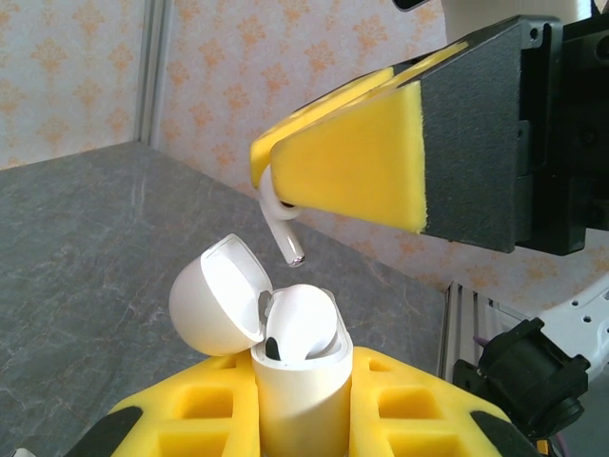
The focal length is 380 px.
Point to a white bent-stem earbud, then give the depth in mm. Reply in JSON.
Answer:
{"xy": [283, 228], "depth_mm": 103}

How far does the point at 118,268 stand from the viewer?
0.476 m

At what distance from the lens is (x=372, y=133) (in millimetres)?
86

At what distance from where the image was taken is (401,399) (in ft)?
0.223

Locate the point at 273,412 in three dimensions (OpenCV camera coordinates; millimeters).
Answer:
(-5, 34, 69)

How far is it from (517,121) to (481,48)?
0.021m

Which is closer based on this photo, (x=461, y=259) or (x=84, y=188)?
(x=84, y=188)

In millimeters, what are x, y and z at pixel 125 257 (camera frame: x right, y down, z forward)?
(-232, 37, 495)

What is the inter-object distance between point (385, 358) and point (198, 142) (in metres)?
0.800

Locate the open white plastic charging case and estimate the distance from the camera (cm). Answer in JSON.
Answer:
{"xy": [297, 376], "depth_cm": 6.7}

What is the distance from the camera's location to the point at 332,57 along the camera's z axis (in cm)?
64.3

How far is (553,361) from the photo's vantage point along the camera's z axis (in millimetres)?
341

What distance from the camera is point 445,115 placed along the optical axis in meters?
0.085

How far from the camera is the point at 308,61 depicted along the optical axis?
2.163 feet

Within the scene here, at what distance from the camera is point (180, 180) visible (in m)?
0.718

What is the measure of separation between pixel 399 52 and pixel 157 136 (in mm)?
544

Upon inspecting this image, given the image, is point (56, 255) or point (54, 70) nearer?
point (56, 255)

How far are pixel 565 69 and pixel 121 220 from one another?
57.1 cm
